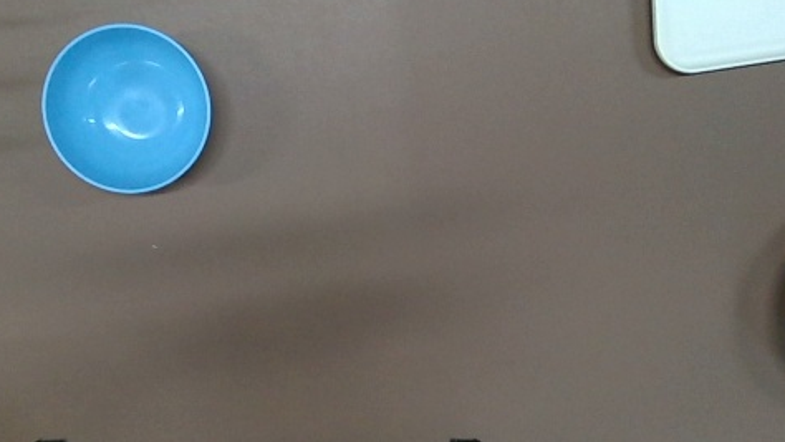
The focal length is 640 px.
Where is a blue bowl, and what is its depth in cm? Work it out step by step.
Location: (125, 95)
Edge pixels: (125, 25), (125, 192)
Size in the image = 192 - 25 = 167 px
Actual size ≈ 13.6 cm
Depth = focal length · actual size / size in the image = 640 · 13.6 / 167 = 52.1 cm
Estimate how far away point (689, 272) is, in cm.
60.6
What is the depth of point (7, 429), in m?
0.62
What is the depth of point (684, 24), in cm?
56.5
